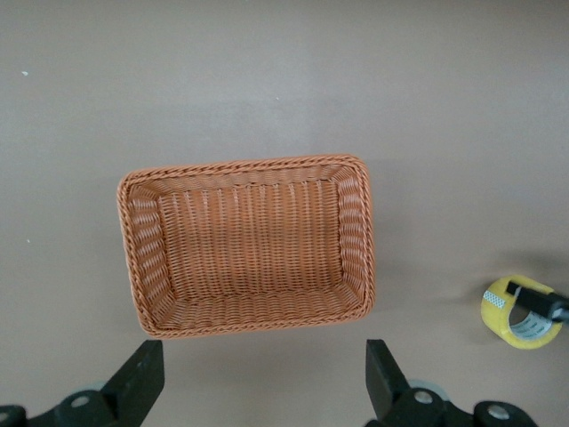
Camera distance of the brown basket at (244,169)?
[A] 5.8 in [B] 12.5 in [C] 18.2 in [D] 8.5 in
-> [C] 18.2 in
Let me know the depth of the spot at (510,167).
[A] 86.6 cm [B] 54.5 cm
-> [B] 54.5 cm
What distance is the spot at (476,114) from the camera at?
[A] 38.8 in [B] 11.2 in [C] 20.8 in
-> [C] 20.8 in
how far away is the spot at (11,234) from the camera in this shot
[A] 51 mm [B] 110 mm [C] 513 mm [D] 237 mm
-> [C] 513 mm
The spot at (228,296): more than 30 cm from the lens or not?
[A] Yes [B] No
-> [A] Yes
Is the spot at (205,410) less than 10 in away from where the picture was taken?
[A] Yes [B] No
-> [B] No
